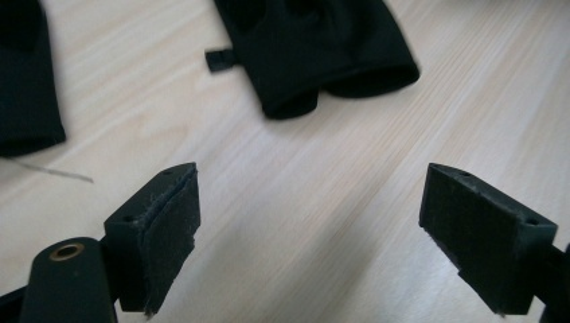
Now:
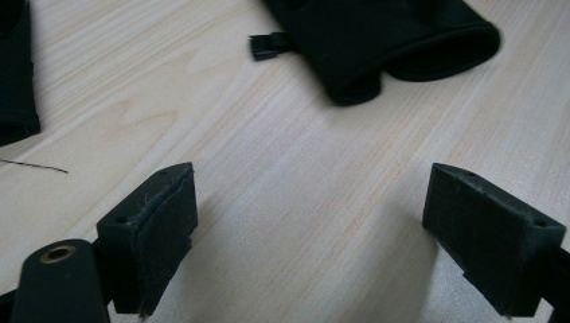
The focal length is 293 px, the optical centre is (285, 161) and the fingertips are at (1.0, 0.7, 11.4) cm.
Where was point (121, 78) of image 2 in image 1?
[137, 93]
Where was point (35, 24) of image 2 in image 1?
[53, 35]
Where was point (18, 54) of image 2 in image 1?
[41, 67]
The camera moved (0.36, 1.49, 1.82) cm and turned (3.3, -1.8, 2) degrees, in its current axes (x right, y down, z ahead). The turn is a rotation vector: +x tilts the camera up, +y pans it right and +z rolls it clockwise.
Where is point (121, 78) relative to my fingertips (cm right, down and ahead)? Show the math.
In image 1: (137, 93)
Lens distortion: small
With the camera's turn undone = (137, 93) rotated by (-3.3, 1.8, -2) degrees = (148, 116)
Disparity in y = 116 − 78 = 38 px
Pixels from centre = 116 − 161 = -45 px
Depth = (focal length × move down − pixels from centre × move ahead) ÷ disparity = (293 × 1.49 − (-45) × 1.82) ÷ 38 = (436.57 − (-81.9)) ÷ 38 = 518.47 ÷ 38 = 13.6 cm
Right of the camera = (x − centre x) × depth ÷ focal length = (121 − 285) × 13.6 ÷ 293 = -7.6 cm
Down from the camera = (y − centre y) × depth ÷ focal length = (78 − 161) × 13.6 ÷ 293 = -3.9 cm
From the fingertips = (right, down, depth) − fingertips = (-7.6, -3.9, 13.6) − (1.0, 0.7, 11.4) = (-8.6, -4.6, 2.2) cm
If I closed now, would that point be between the fingertips? no
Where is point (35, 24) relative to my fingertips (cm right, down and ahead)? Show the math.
In image 1: (53, 35)
Lens distortion: small
With the camera's turn undone = (53, 35) rotated by (-3.3, 1.8, -2) degrees = (69, 65)
Disparity in y = 65 − 24 = 41 px
Pixels from centre = 65 − 161 = -96 px
Depth = (focal length × move down − pixels from centre × move ahead) ÷ disparity = (293 × 1.49 − (-96) × 1.82) ÷ 41 = (436.57 − (-174.72)) ÷ 41 = 611.29 ÷ 41 = 14.9 cm
Right of the camera = (x − centre x) × depth ÷ focal length = (35 − 285) × 14.9 ÷ 293 = -12.7 cm
Down from the camera = (y − centre y) × depth ÷ focal length = (24 − 161) × 14.9 ÷ 293 = -7.0 cm
From the fingertips = (right, down, depth) − fingertips = (-12.7, -7.0, 14.9) − (1.0, 0.7, 11.4) = (-13.7, -7.7, 3.5) cm
If I closed now, would that point be between the fingertips? no
